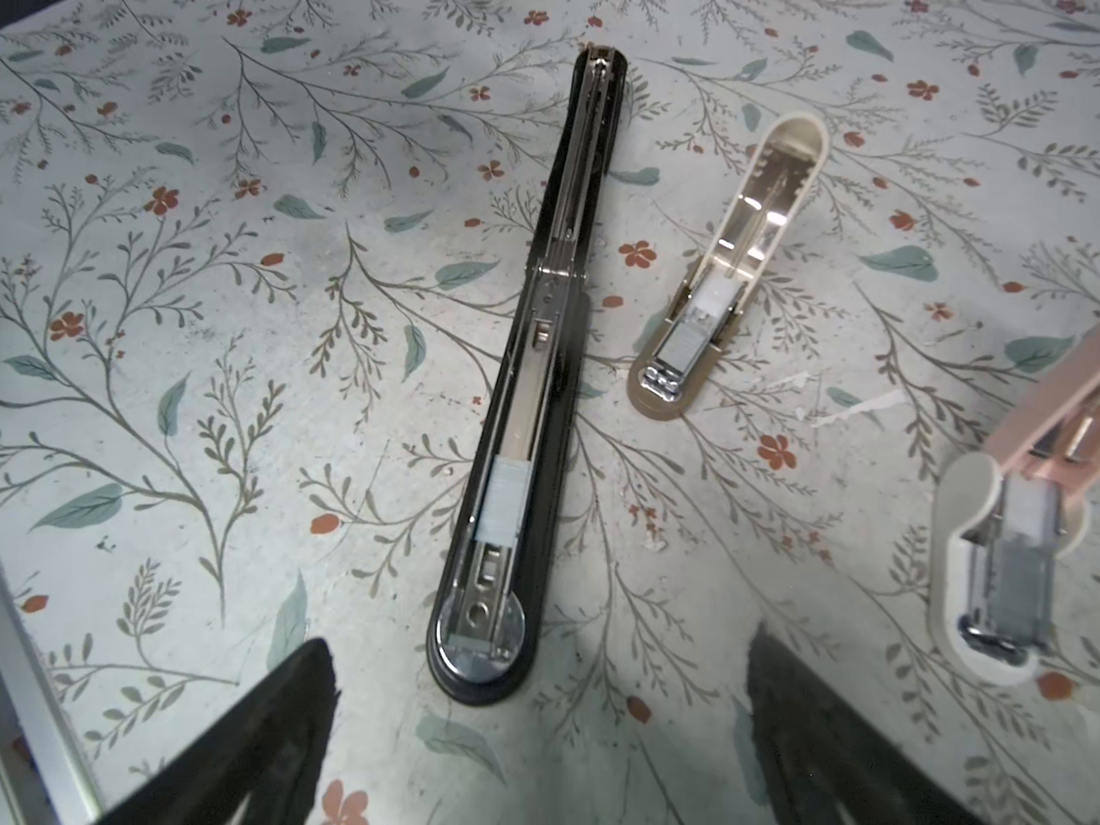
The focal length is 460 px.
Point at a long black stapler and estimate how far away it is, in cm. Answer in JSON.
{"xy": [515, 400], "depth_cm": 16.1}
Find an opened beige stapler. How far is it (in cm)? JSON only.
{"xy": [714, 287], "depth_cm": 18.4}
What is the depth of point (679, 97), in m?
0.27
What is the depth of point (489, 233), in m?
0.23
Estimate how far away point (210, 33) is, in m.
0.32
